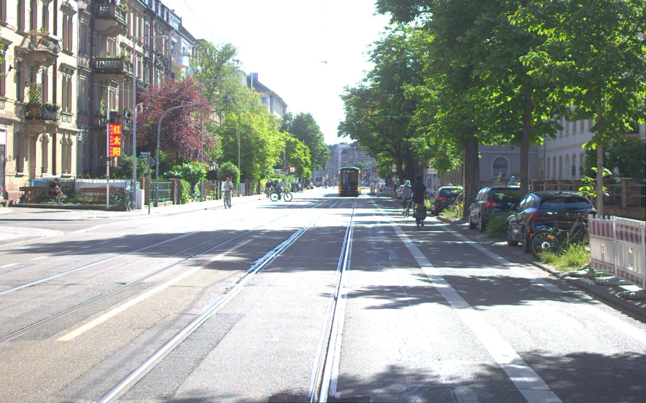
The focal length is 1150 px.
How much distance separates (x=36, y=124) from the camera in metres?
60.1

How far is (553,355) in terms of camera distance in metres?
10.6

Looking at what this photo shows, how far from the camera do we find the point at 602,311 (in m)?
14.9

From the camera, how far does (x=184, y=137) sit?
7849 centimetres

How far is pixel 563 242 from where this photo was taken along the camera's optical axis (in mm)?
24331

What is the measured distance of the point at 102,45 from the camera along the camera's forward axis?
245 ft

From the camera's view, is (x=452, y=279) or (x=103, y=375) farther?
(x=452, y=279)

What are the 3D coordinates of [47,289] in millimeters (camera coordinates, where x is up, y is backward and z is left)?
(-1274, -16015, 3801)

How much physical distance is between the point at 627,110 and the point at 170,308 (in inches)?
468

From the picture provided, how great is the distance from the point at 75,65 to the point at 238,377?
60.0 m

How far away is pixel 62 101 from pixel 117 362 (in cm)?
5266

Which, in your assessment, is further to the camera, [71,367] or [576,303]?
[576,303]

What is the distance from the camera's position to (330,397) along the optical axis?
27.0 ft

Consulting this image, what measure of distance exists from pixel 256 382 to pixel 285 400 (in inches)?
28.7

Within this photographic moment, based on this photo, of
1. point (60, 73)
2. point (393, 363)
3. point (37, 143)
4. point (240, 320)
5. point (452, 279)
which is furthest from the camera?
point (60, 73)

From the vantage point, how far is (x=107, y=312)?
1301cm

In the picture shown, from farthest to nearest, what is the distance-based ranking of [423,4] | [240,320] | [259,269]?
[423,4], [259,269], [240,320]

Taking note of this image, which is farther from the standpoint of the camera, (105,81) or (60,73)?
(105,81)

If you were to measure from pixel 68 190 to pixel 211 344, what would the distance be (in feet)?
156

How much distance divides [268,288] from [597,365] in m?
6.97

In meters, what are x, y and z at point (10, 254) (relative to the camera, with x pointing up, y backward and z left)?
(-1.17, -23.84, 6.42)

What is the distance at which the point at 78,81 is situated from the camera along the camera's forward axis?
2712 inches

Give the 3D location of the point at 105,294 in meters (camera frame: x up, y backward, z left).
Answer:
(-1.28, -15.28, 2.86)
